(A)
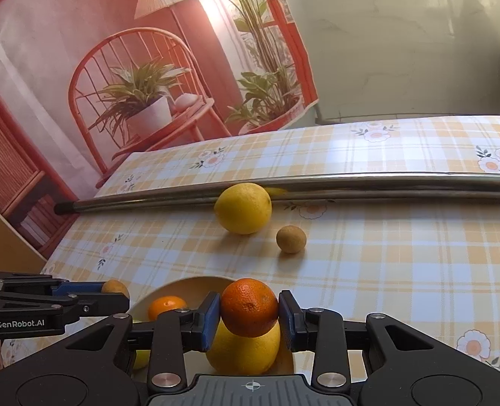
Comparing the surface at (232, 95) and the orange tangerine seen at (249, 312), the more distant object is the surface at (232, 95).
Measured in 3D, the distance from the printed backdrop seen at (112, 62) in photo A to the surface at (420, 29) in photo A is 121.8 centimeters.
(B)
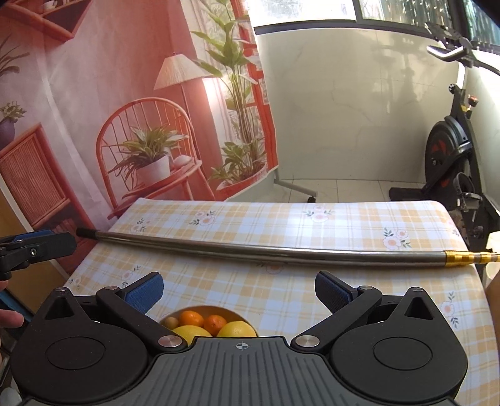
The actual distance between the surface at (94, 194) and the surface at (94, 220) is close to 9.9 centimeters.
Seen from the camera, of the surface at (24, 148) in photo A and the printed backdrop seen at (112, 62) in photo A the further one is the printed backdrop seen at (112, 62) in photo A.
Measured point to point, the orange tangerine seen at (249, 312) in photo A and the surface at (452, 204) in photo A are 24.4 centimeters apart.
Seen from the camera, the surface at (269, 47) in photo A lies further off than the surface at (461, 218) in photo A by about 73.1 centimeters.
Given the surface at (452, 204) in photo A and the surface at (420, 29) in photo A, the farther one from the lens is the surface at (420, 29) in photo A.
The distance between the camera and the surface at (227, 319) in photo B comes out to 33.2 centimeters.
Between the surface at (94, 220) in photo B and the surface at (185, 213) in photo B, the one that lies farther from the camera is the surface at (94, 220) in photo B.
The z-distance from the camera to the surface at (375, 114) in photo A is 127.8 centimeters.
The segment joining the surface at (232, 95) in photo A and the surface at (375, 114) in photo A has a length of 77.4 centimeters.
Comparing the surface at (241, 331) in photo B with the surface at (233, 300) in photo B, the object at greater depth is the surface at (233, 300) in photo B.
